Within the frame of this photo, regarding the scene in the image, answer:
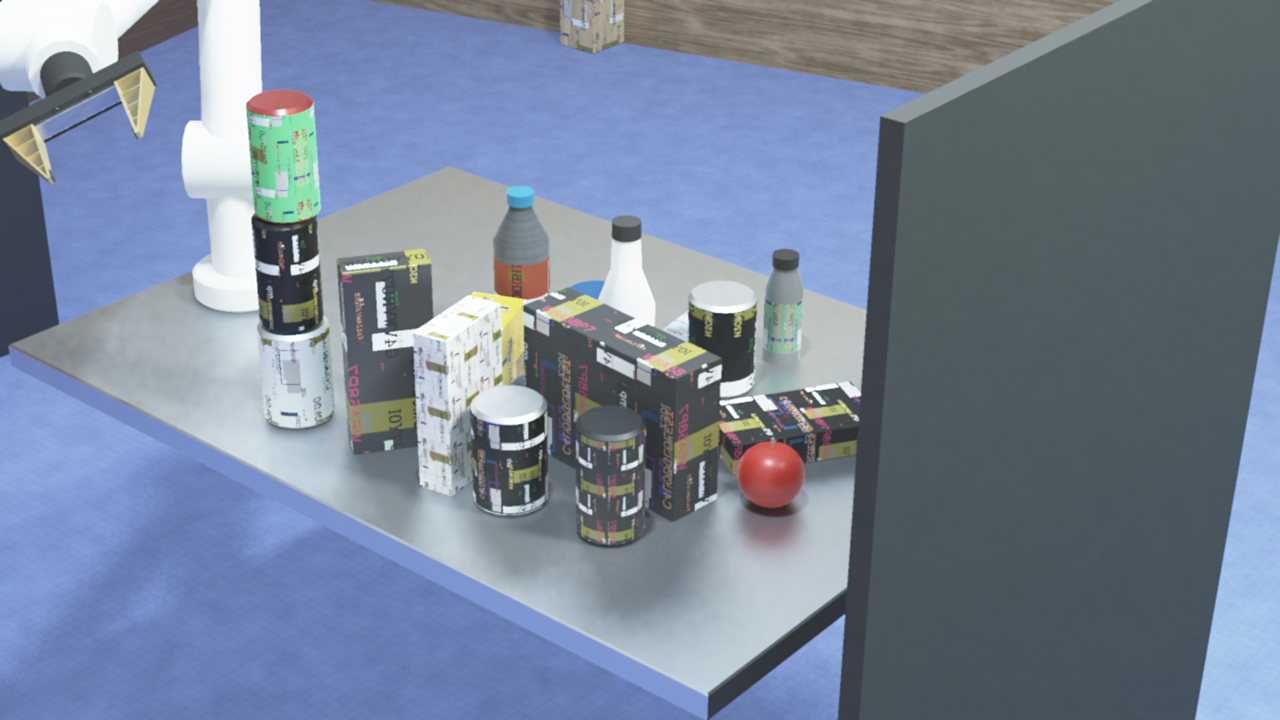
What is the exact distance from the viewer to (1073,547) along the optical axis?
183.2cm

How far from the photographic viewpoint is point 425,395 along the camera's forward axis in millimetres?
1950

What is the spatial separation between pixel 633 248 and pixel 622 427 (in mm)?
234

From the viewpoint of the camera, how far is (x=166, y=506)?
323.2 cm

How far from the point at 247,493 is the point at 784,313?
4.436 feet

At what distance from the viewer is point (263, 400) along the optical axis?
2113mm

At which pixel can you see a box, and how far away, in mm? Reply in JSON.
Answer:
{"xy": [382, 345], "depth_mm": 2012}

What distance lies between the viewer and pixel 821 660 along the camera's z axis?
2.88 metres

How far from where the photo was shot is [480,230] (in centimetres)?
256.7

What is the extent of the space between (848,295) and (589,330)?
2048 mm

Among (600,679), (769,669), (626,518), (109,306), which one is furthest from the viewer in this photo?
(600,679)

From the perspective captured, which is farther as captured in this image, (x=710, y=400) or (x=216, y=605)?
(x=216, y=605)

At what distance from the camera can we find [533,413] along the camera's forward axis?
1916 mm

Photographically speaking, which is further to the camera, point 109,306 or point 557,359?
point 109,306

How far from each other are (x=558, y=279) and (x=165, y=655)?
0.90m

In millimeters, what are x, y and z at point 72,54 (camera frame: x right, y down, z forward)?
(-540, -291, 1905)

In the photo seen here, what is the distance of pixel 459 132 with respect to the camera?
4719 millimetres

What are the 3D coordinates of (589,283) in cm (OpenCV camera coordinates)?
(-5.6, -8.4, 220.6)
